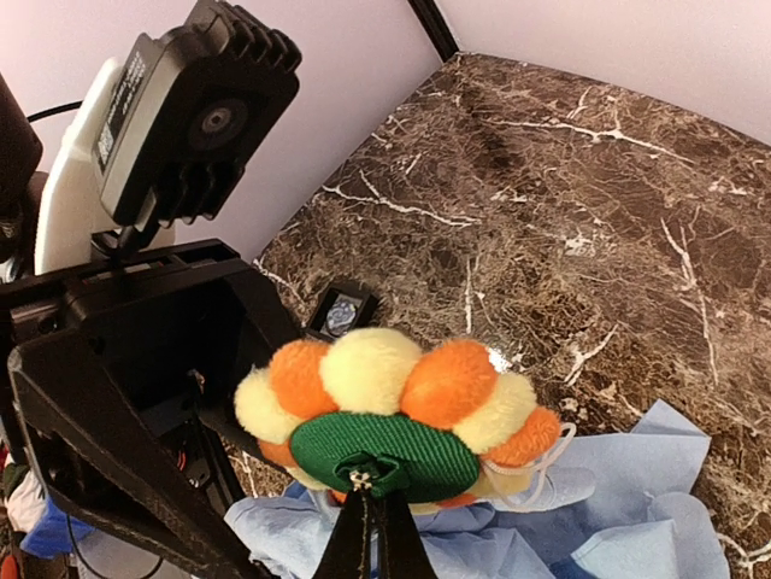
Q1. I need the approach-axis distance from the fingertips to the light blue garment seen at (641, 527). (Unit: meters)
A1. 0.044 meters

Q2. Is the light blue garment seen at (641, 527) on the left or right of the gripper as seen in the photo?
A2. right

